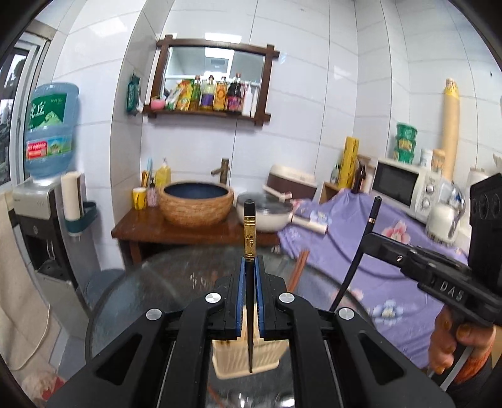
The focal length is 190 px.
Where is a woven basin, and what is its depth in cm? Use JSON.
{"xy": [192, 204], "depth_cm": 78.0}
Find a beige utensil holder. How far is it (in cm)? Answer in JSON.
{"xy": [229, 354], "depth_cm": 22.8}
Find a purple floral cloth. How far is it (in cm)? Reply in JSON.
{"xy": [396, 310], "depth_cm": 52.8}
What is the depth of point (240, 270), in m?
0.104
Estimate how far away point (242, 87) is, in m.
0.932
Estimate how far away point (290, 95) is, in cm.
108.7
